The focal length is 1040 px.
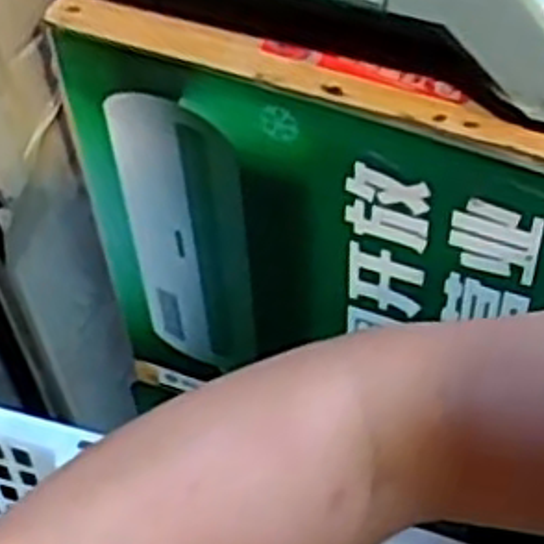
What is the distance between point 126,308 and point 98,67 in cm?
22.6

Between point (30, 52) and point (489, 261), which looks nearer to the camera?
point (489, 261)

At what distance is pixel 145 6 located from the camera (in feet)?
2.017

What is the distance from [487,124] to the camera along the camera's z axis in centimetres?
52.5

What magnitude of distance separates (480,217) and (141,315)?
12.54 inches

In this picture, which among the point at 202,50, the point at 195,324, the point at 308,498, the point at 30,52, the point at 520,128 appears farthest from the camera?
the point at 195,324

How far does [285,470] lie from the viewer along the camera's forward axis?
1.240ft

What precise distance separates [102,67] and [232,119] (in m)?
0.080

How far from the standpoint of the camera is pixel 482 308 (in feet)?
1.959

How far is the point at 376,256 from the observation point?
2.009ft

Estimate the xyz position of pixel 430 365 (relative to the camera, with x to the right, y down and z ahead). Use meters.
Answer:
(0.060, 0.035, 0.388)

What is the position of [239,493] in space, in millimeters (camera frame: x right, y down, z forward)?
(-12, 80, 376)

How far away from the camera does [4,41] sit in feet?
2.012

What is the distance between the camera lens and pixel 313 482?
378 mm

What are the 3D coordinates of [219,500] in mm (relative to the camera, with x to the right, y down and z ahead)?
(-19, 83, 375)

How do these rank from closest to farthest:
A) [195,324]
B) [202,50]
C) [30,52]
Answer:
1. [202,50]
2. [30,52]
3. [195,324]

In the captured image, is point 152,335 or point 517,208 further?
point 152,335

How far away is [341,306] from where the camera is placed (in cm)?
65.7

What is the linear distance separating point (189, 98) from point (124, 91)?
4.2cm

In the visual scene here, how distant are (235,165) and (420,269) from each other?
121mm

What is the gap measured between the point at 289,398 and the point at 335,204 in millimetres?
223

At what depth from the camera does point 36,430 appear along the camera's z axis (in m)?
0.476

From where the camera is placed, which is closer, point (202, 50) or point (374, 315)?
point (202, 50)
